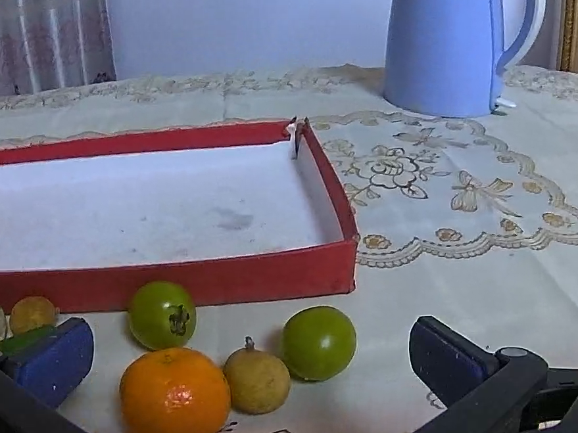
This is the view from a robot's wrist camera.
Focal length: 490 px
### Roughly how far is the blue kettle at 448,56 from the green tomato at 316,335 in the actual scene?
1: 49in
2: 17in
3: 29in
2: 17in

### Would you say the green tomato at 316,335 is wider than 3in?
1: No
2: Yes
1: No

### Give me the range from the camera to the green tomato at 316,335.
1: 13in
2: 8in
2: 8in

